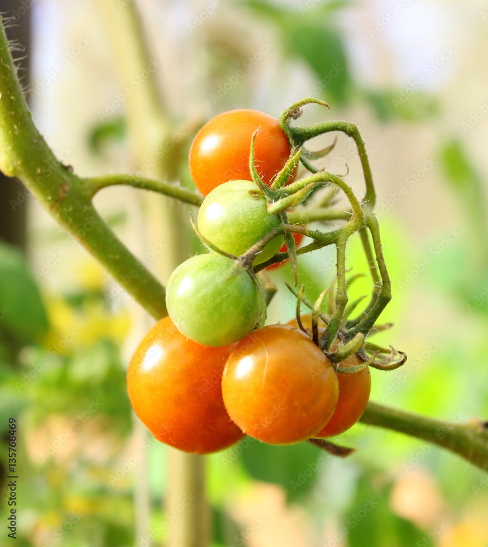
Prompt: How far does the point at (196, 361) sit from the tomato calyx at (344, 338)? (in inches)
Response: 1.4 inches

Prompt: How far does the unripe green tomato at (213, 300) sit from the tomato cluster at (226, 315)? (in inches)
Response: 0.2 inches

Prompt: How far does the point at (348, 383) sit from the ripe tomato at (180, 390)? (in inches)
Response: 1.6 inches

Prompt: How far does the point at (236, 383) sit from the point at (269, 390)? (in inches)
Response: 0.3 inches

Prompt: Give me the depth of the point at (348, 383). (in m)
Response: 0.193 meters

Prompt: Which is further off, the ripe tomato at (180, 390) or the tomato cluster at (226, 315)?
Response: the ripe tomato

